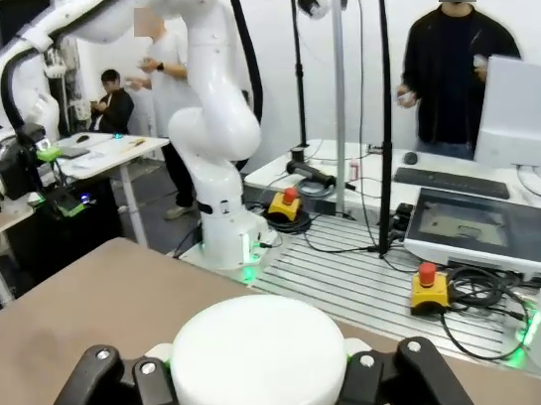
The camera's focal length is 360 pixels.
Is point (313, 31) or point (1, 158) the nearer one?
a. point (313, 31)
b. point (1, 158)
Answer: b
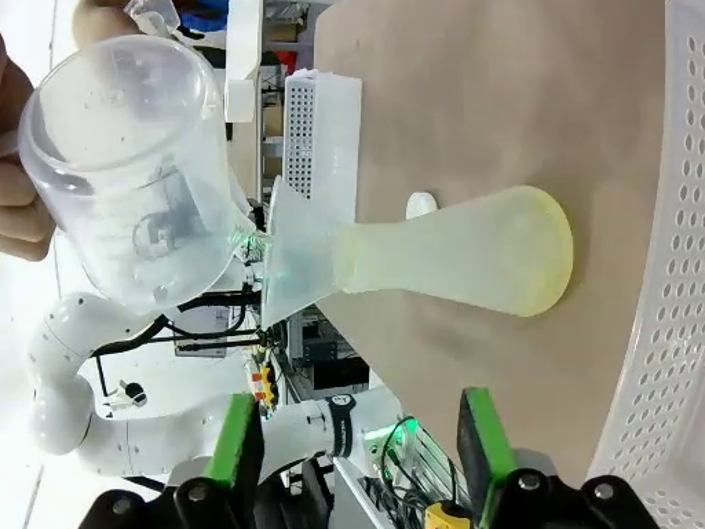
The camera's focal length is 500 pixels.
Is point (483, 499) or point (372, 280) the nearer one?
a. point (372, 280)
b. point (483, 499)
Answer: b
